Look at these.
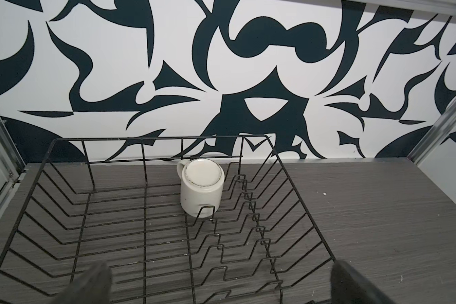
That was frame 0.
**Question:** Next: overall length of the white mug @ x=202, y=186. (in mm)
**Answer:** 114 mm

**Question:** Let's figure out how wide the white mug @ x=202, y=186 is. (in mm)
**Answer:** 80 mm

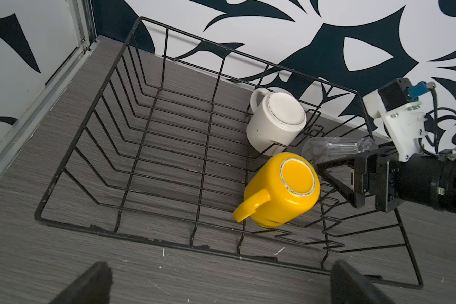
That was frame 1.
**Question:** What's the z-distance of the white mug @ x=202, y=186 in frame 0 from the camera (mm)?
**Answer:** 414 mm

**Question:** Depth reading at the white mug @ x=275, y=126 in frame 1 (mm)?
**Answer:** 369 mm

